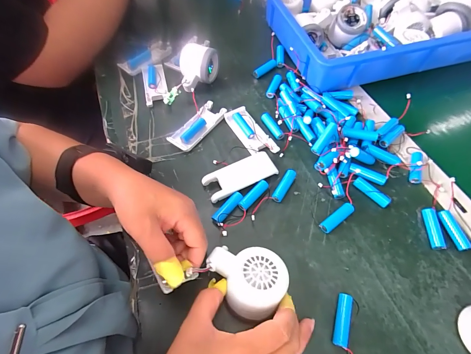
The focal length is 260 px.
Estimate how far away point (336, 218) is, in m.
0.337
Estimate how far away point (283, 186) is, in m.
0.358
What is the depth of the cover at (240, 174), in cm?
37.0
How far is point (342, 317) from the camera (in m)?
0.275
